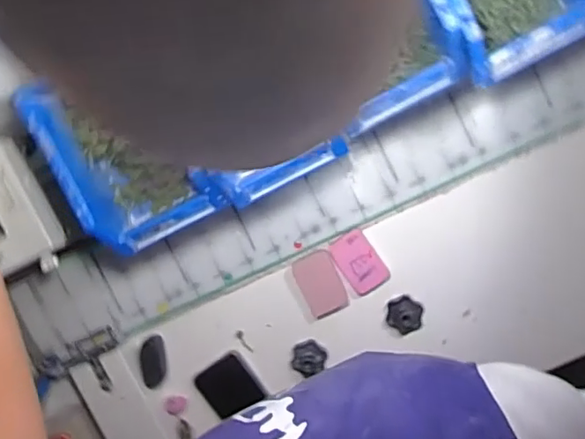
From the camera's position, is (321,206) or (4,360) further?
(321,206)

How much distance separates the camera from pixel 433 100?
0.63 meters

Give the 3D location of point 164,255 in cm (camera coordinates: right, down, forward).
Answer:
(-15.8, 4.4, 67.9)

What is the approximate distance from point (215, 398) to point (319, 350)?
146mm

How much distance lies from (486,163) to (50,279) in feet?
1.81

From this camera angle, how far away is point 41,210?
591 millimetres

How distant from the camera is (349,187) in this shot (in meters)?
0.65

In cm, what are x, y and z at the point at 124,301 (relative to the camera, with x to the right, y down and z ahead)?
(-21.0, 10.3, 69.0)

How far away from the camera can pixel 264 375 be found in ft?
2.25

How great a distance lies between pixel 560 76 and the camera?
61.5cm

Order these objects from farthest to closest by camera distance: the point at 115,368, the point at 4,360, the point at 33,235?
the point at 115,368
the point at 33,235
the point at 4,360

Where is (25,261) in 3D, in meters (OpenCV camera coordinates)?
(-0.289, 0.045, 0.596)

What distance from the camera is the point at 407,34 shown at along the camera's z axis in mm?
518

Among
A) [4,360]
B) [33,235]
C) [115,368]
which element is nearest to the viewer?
[4,360]

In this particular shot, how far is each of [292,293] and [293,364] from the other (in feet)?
0.28

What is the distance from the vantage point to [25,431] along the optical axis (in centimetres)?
36.3

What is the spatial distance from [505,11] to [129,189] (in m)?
0.39

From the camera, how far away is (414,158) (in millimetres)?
636

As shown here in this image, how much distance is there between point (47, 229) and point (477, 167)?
1.577 ft

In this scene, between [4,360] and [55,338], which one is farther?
[55,338]

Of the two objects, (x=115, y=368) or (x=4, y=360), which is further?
(x=115, y=368)

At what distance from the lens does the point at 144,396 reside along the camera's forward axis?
2.242 feet

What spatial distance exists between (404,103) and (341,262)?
219 millimetres
